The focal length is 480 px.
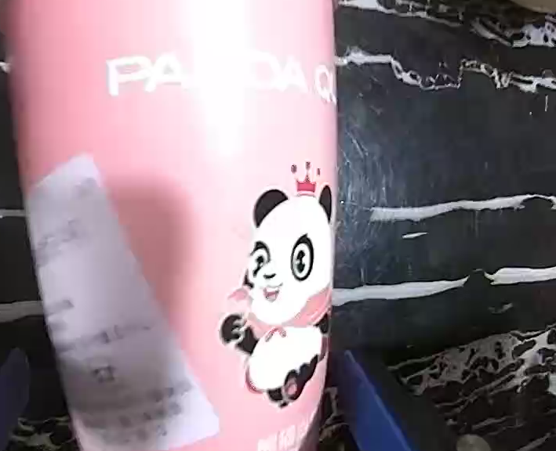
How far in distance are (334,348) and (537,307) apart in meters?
0.108

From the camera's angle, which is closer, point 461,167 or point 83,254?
point 83,254

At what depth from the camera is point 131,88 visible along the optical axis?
7.4 centimetres

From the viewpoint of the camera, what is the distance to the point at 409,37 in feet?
0.611

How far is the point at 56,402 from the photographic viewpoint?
141mm

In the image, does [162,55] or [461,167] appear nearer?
[162,55]

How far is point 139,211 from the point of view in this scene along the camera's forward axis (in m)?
0.078

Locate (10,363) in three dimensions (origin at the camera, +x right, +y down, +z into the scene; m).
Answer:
(-0.062, 0.034, 0.099)

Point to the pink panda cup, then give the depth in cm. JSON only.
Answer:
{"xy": [185, 212], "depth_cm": 7.9}

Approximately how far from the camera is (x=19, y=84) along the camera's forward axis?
81 millimetres

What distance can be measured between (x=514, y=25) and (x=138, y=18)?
0.685ft

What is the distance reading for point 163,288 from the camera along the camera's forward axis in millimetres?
81

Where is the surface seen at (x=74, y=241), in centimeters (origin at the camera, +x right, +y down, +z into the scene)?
(-3.6, 0.3, 8.0)

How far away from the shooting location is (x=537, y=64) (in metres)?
0.210

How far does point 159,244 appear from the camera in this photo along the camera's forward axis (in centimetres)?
7.9

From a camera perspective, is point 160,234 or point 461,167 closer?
point 160,234

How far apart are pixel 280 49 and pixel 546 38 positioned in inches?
8.14
